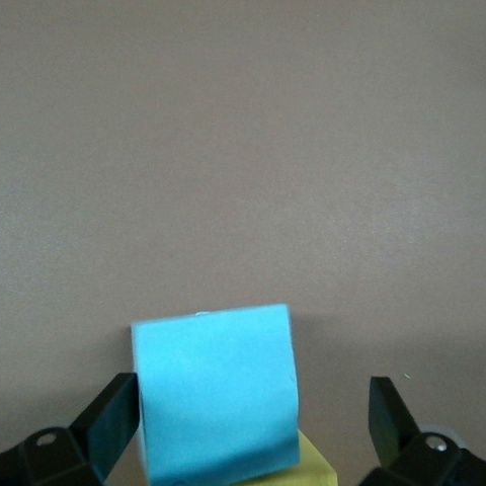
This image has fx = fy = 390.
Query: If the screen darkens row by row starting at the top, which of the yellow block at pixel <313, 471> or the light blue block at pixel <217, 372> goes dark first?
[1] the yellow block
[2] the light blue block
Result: [2] the light blue block
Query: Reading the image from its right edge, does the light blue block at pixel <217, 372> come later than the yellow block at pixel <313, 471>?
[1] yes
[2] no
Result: [1] yes
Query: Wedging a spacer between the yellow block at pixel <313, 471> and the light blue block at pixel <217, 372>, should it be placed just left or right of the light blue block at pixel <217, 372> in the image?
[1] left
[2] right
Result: [2] right
